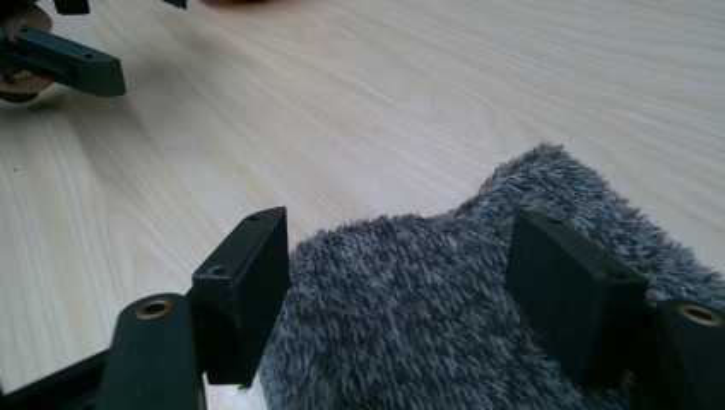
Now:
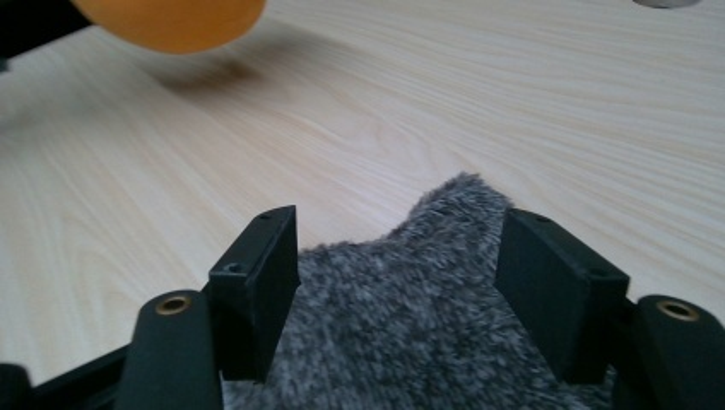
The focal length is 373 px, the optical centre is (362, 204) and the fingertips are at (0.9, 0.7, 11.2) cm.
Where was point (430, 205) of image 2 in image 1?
[507, 179]
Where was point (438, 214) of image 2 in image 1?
[516, 189]
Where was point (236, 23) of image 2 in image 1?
out of view
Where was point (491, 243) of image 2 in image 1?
[580, 226]
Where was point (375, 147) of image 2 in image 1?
[430, 111]
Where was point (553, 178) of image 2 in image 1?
[642, 156]
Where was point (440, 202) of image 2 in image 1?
[519, 176]
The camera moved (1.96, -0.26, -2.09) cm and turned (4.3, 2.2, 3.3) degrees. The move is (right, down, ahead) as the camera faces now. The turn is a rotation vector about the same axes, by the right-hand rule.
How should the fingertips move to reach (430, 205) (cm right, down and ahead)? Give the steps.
In image 1: (507, 179)
Lens distortion: small
With the camera's turn undone = (507, 179) rotated by (-4.3, -2.2, -3.3) degrees = (490, 199)
Shift in x = 490 - 430 = 60 px
Pixels from centre = 490 - 362 = 128 px
Depth = (focal length · move right - pixels from centre · move ahead) / shift = (373 · 1.96 - 128 · (-2.09)) / 60 = (731.08 - (-267.52)) / 60 = 998.6 / 60 = 16.6 cm
Right of the camera = (x - centre x) · depth / focal length = (430 - 362) · 16.6 / 373 = 3.0 cm
Down from the camera = (y - centre y) · depth / focal length = (205 - 204) · 16.6 / 373 = 0.0 cm
Offset = (right, down, depth) - fingertips = (3.0, 0.0, 16.6) - (0.9, 0.7, 11.2) = (2.1, -0.7, 5.4) cm
Would closing now pinch that exact spot? no
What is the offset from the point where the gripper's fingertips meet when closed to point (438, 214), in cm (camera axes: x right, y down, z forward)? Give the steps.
In image 1: (516, 189)
Lens distortion: small
With the camera's turn undone = (516, 189) rotated by (-4.3, -2.2, -3.3) degrees = (499, 209)
Shift in x = 499 - 438 = 61 px
Pixels from centre = 499 - 362 = 137 px
Depth = (focal length · move right - pixels from centre · move ahead) / shift = (373 · 1.96 - 137 · (-2.09)) / 61 = (731.08 - (-286.33)) / 61 = 1017.41 / 61 = 16.7 cm
Right of the camera = (x - centre x) · depth / focal length = (438 - 362) · 16.7 / 373 = 3.4 cm
Down from the camera = (y - centre y) · depth / focal length = (214 - 204) · 16.7 / 373 = 0.4 cm
Offset = (right, down, depth) - fingertips = (3.4, 0.4, 16.7) - (0.9, 0.7, 11.2) = (2.5, -0.3, 5.5) cm
Would closing now pinch that exact spot? no
